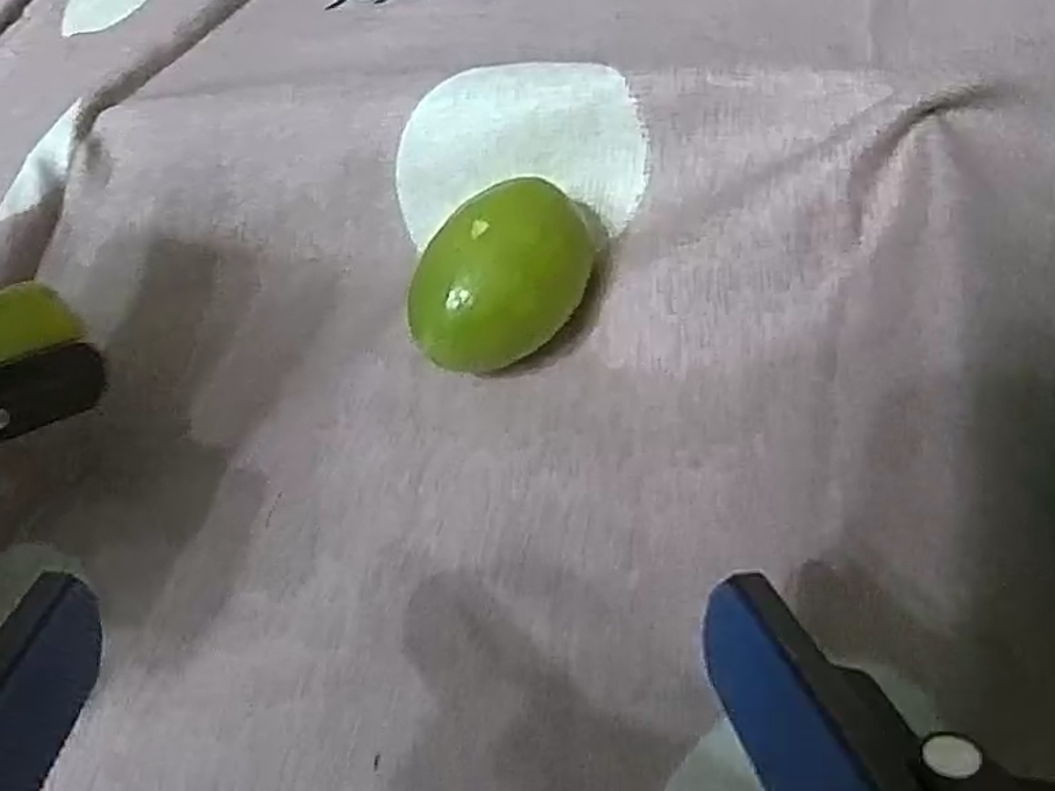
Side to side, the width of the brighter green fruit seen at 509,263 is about five centimetres.
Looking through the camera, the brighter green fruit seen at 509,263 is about eighteen centimetres away.
